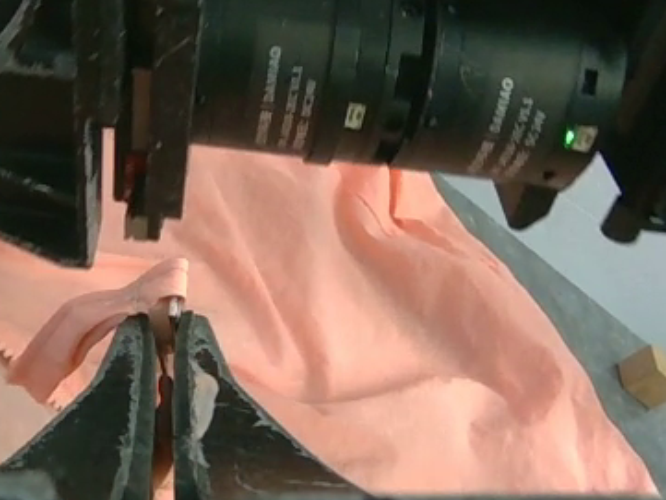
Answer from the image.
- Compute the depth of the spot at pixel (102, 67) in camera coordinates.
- ~16.9 cm.
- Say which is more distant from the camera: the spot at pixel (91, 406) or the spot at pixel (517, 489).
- The spot at pixel (517, 489).
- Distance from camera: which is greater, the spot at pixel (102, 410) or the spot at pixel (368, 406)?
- The spot at pixel (368, 406).
